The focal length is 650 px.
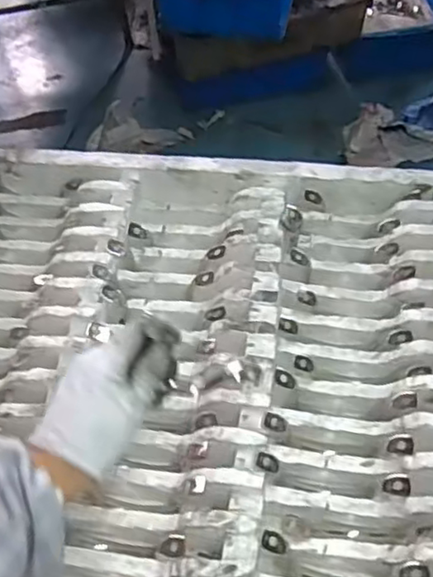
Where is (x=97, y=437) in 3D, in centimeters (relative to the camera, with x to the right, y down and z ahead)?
(-8.0, 10.0, 43.3)

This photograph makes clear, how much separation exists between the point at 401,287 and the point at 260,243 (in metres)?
0.140

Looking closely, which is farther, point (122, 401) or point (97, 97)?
point (97, 97)

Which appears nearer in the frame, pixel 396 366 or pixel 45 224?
pixel 396 366

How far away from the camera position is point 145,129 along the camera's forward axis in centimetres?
181.3

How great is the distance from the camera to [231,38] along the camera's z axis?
1748 millimetres

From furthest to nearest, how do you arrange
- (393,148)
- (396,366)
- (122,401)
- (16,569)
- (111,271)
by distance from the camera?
(393,148) → (111,271) → (396,366) → (122,401) → (16,569)

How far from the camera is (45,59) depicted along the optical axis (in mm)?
2108

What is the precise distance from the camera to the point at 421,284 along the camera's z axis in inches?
24.28

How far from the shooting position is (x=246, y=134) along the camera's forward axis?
6.052 feet

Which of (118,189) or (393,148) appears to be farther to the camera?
(393,148)

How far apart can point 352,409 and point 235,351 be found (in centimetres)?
11.5

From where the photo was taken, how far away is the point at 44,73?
6.855ft

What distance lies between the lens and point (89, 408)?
43.5 centimetres

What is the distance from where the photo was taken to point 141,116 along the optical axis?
1847 millimetres

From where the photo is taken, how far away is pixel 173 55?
5.927ft

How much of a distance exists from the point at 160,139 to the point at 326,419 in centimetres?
136.8

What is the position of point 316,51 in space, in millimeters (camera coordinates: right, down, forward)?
(277, -655, 1778)

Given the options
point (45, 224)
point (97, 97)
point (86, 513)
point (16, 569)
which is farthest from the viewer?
point (97, 97)

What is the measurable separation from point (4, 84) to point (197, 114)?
674 millimetres

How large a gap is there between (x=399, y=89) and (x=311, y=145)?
1.277 ft

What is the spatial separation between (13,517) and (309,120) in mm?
1626

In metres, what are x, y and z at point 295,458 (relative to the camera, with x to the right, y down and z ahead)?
(0.066, 0.142, 0.550)
